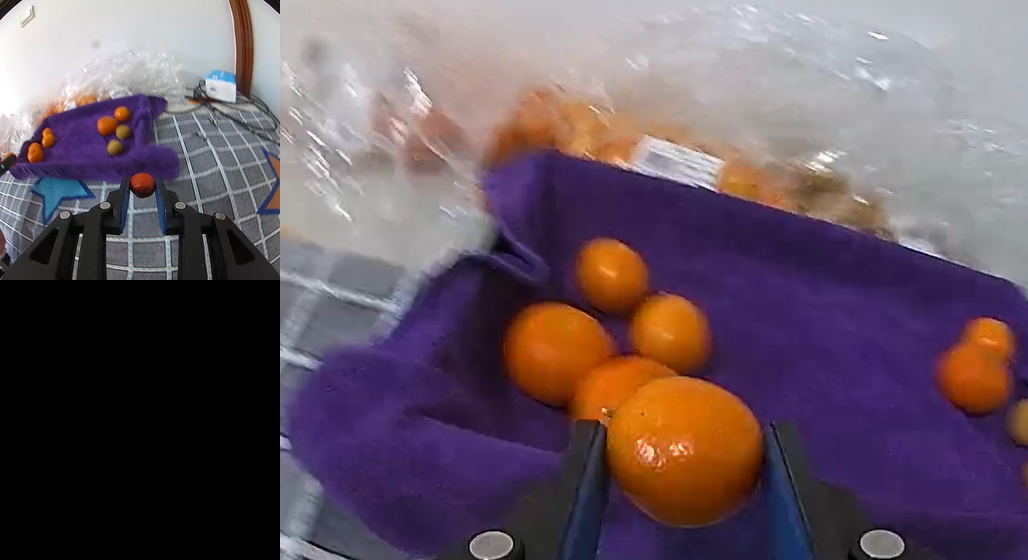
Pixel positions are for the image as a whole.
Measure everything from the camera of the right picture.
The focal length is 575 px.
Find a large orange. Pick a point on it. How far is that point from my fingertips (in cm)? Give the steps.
Where the fingertips would meet: pixel (682, 439), depth ≈ 13.1 cm
Large orange: pixel (685, 451), depth ≈ 10.1 cm
Forward = object depth - fingertip depth = 10.1 - 13.1 = -3.0 cm
Right of the fingertips ≈ 0.1 cm
Down from the fingertips ≈ -0.6 cm
Total distance = √(forward² + right² + down²) = √((-3.0)² + 0.1² + (-0.6)²) = 3.1 cm
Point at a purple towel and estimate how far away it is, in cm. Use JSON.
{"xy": [825, 297], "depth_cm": 32.8}
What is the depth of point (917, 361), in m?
0.301
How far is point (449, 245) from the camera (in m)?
0.248
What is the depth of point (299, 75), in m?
0.257
